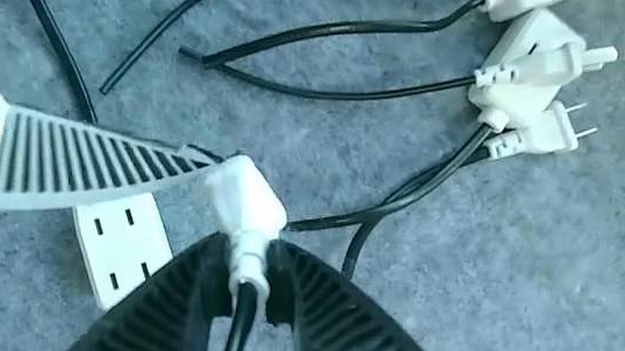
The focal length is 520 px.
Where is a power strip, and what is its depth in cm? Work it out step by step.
Location: (123, 253)
Opposite edges: (84, 260), (165, 236)
Span in pixels = √((165 - 84)² + (260 - 236)²) = 84 px
Real span ≈ 3.0 cm
Depth = focal length · real span / span in pixels = 520 · 3.0 / 84 = 18.6 cm
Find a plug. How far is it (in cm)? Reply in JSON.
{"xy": [244, 200], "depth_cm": 12.8}
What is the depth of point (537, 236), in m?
0.246
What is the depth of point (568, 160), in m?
0.250
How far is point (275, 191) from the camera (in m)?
0.227
